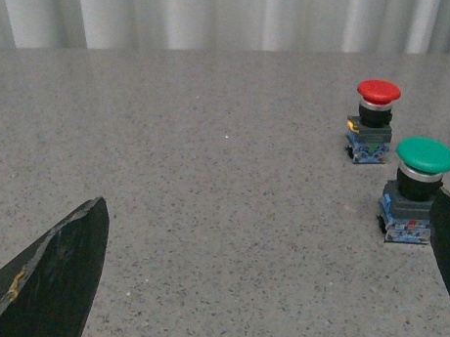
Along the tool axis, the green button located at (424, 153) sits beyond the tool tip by 144 mm.
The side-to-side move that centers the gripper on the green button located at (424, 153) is 127 mm right.
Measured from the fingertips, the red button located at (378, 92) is 284 mm away.
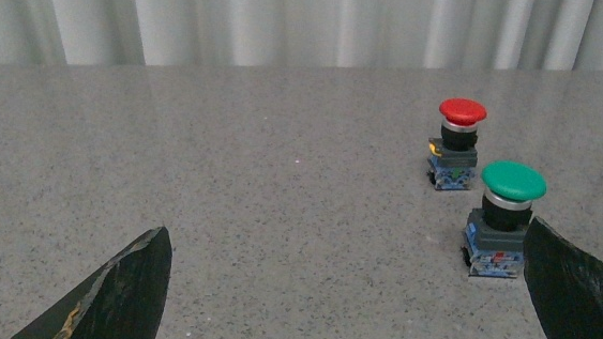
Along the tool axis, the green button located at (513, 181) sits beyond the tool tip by 142 mm.
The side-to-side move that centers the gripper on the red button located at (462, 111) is 124 mm right.
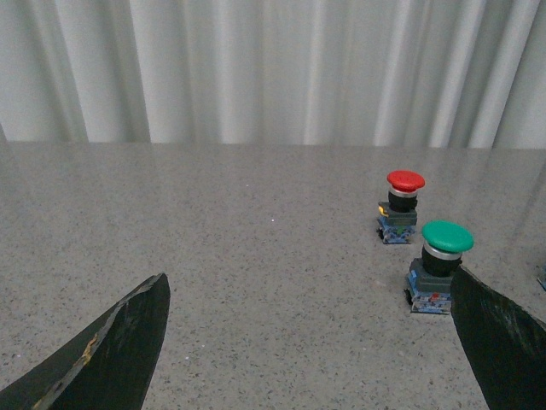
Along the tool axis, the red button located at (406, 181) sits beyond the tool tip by 241 mm.
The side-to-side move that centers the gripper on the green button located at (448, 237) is 128 mm right.
